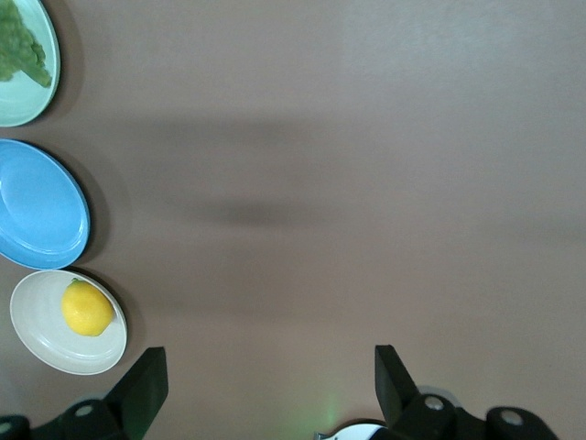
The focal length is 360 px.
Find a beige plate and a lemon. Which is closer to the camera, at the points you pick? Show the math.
Beige plate: pixel (41, 342), depth ≈ 59.6 cm
Lemon: pixel (88, 308), depth ≈ 51.3 cm
Comparison: 51.3 < 59.6
Closer to the camera: lemon
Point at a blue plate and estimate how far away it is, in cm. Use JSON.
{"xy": [36, 205], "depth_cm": 52.1}
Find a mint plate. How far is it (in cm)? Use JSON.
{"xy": [32, 95], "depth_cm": 44.7}
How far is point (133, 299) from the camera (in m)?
0.561
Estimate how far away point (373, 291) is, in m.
0.486
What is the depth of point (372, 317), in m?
0.501
